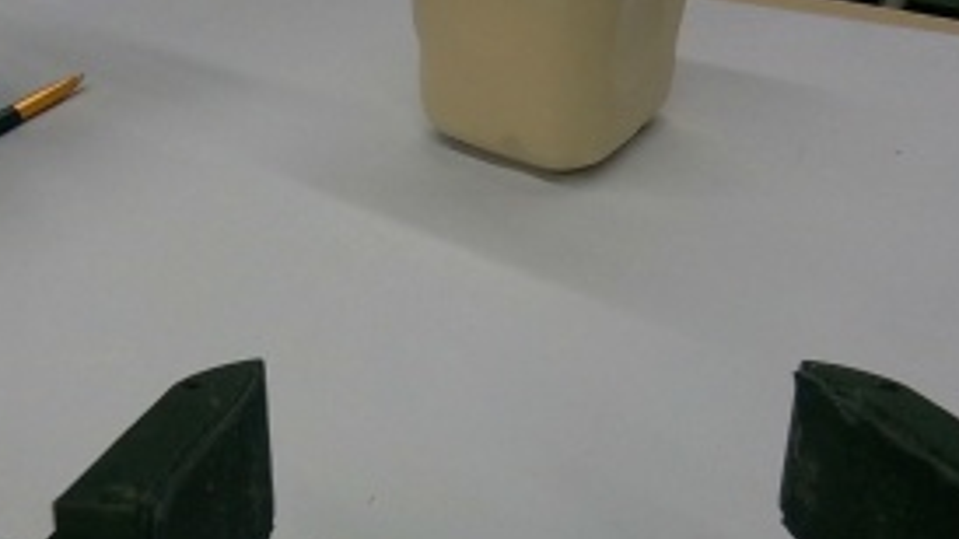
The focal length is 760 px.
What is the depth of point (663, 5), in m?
0.266
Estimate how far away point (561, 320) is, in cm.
22.7
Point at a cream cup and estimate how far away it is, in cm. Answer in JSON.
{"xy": [554, 47], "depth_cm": 24.5}
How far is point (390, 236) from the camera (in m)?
0.263
